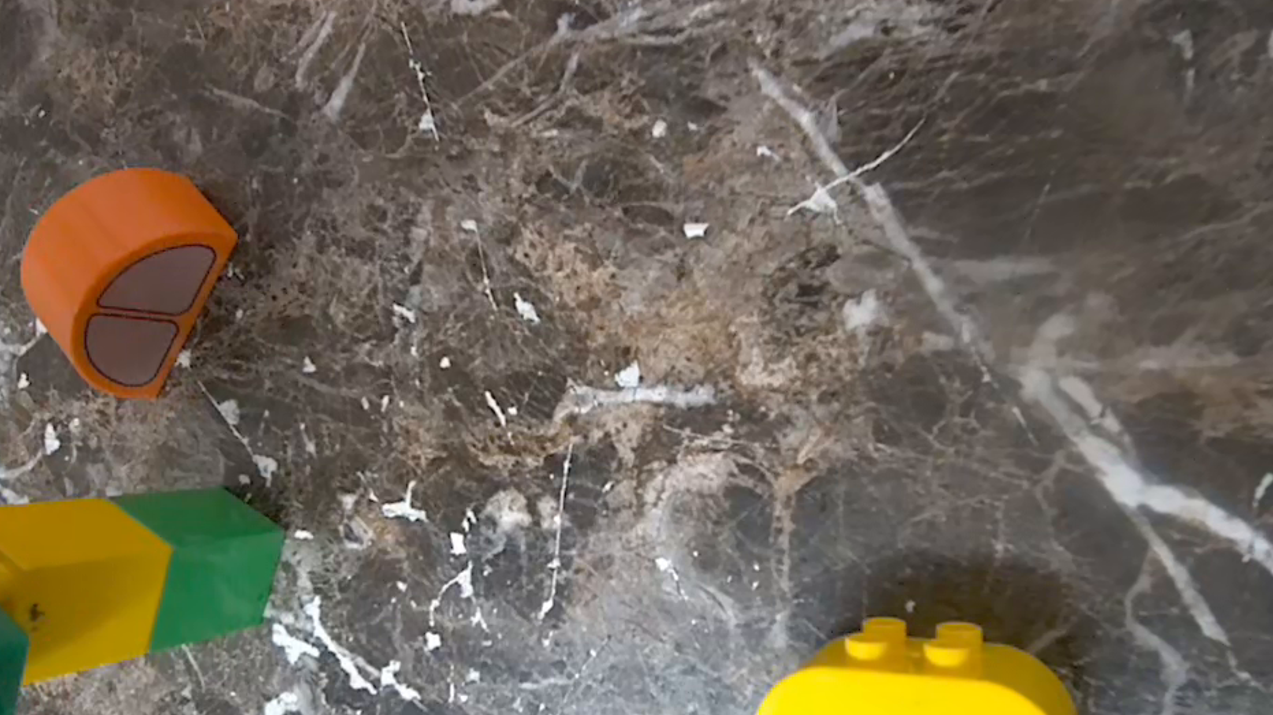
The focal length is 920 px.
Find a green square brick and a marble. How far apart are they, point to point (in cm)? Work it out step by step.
Green square brick: at (224, 543), depth ≈ 27.0 cm
Marble: at (1154, 151), depth ≈ 18.6 cm
Difference in the image plane ≈ 24.4 cm
Depth difference = 27.0 − 18.6 = 8.4 cm
Straight-line distance = √(difference in the image plane² + depth difference²) = √(24.4² + 8.4²) = 25.8 cm
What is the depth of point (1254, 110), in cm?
17.9
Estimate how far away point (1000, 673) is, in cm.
18.0
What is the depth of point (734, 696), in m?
0.228
